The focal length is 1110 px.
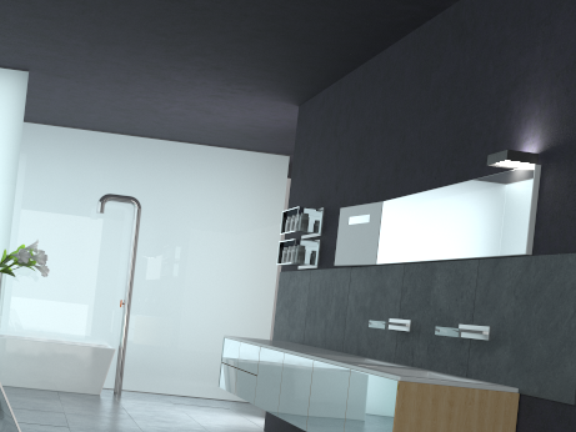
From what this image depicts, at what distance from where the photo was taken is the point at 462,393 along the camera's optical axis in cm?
645

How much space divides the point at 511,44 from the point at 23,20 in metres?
4.76

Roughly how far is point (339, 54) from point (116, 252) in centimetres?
690

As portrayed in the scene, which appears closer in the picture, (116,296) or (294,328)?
(294,328)

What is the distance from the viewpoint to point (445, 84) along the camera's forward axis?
8438 millimetres

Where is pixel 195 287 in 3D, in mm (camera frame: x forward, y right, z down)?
(16470, -1379, 1072)

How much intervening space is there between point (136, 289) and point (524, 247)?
405 inches

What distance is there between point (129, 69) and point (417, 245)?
15.2 ft

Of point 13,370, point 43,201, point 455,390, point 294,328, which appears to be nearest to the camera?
point 455,390

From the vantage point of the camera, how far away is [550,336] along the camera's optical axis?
6251mm

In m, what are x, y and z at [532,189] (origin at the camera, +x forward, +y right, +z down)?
(6.69, 1.42, -0.15)

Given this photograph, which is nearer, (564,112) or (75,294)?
(564,112)

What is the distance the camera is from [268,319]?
54.8 ft

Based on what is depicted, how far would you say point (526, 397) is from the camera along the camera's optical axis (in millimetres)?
6464

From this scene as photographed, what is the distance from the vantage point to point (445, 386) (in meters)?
6.43

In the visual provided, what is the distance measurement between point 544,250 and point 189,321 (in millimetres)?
10418

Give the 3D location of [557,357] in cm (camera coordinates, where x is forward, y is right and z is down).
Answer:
(613, 145, 77)

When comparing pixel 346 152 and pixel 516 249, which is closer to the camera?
pixel 516 249

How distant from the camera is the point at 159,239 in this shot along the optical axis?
1639 centimetres

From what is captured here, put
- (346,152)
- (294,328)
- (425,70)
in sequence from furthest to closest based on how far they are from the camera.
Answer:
(294,328) > (346,152) > (425,70)

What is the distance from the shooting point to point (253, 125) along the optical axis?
14593 millimetres

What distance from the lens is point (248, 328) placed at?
54.5 ft

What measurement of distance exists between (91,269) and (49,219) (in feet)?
3.15
